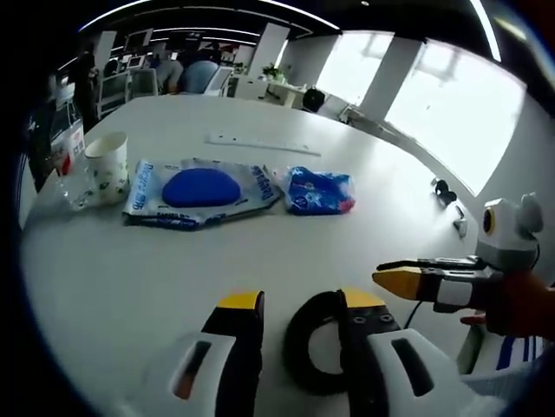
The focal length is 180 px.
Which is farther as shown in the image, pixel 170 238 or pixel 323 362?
pixel 170 238

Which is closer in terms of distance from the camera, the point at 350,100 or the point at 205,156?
the point at 205,156

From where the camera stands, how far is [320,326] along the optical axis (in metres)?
0.160

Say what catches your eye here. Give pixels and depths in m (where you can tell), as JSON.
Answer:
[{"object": "small blue packet", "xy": [319, 191], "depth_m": 0.309}, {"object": "paper cup", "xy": [107, 164]}, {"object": "blue lid", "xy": [198, 189], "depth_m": 0.219}, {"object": "black cable coil", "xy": [305, 352]}, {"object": "long white strip", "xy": [260, 143], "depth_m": 0.415}, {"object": "clear glass", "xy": [68, 187]}]

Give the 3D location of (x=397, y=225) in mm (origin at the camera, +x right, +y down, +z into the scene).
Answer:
(226, 25, 360)

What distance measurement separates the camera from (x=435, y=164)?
1.765 m

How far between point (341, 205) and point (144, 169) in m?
0.325

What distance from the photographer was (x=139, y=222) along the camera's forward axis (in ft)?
0.534

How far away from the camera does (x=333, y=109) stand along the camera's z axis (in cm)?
219.0

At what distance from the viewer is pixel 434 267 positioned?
150 mm

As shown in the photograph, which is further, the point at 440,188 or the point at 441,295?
the point at 440,188

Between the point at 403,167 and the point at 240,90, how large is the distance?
2.748 m

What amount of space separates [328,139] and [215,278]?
617mm

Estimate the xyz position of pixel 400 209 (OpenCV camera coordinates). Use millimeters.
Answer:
(273, -11, 423)

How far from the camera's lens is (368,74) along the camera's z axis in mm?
2440

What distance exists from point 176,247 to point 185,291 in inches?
2.06

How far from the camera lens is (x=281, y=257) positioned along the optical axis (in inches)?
8.21

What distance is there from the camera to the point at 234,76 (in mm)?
2198
